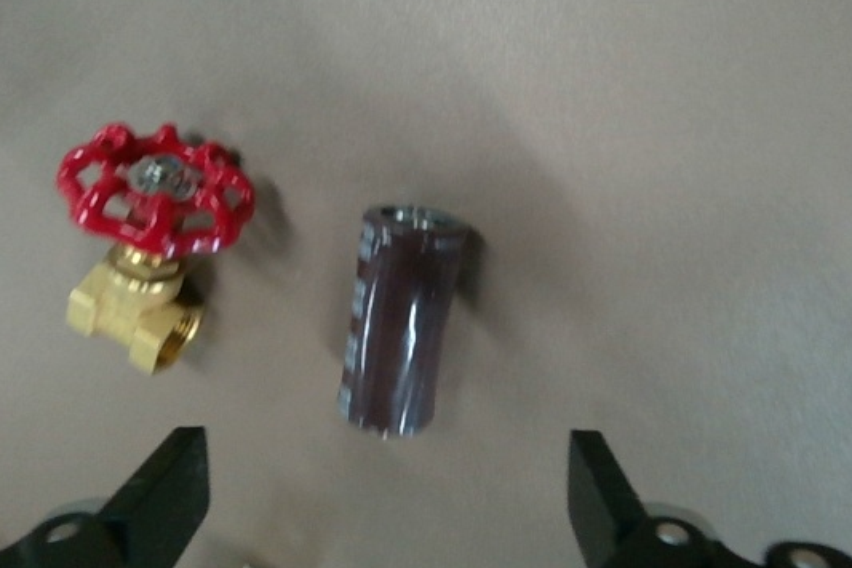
estimated width of the small dark-brown cylindrical electrolytic capacitor (centimeters):
2.6
the small dark-brown cylindrical electrolytic capacitor depth (centimeters):
16.6
approx. length of the small dark-brown cylindrical electrolytic capacitor (centimeters):
6.7
3D dist the small dark-brown cylindrical electrolytic capacitor at <413, 245> to the red-handled brass valve at <168, 197> (centimeters):
6.5
